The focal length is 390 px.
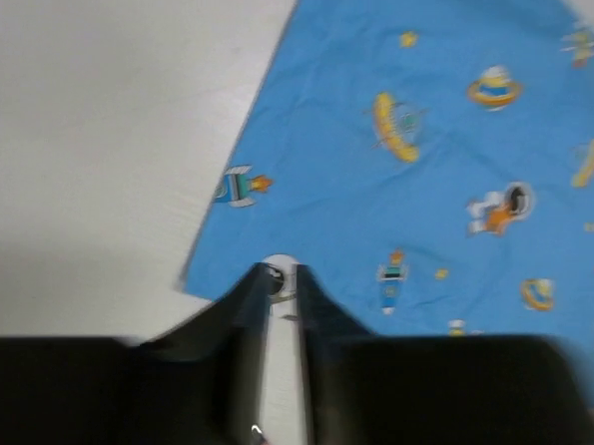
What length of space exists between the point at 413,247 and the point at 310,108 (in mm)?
145

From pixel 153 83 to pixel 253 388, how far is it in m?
0.20

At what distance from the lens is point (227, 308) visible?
3.80 inches

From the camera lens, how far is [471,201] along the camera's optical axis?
34.6 centimetres

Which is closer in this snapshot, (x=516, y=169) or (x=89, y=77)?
(x=89, y=77)

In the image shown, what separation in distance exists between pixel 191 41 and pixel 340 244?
0.17 m

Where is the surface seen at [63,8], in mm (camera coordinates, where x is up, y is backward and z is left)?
(117, -212, 128)

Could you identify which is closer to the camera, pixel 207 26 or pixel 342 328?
pixel 342 328

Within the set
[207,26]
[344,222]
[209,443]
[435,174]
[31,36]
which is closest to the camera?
[209,443]

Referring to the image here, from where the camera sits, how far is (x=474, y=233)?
0.35 metres

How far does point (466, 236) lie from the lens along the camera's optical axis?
35.0 cm

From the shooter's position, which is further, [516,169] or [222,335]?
[516,169]

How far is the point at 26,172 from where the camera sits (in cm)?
21.5

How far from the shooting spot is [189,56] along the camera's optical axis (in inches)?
9.46

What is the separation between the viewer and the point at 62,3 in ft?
0.69

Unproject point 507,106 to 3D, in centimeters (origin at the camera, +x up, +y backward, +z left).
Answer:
(10.3, -34.8, -18.8)

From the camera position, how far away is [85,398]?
0.100 feet

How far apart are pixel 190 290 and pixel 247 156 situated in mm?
98

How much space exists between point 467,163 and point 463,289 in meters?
0.12

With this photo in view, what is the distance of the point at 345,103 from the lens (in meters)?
0.28

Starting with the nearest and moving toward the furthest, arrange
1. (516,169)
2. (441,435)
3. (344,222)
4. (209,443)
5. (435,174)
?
(441,435) < (209,443) < (344,222) < (435,174) < (516,169)

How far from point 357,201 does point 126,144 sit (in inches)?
6.54

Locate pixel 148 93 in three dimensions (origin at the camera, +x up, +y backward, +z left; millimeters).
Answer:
(78, -234, 89)
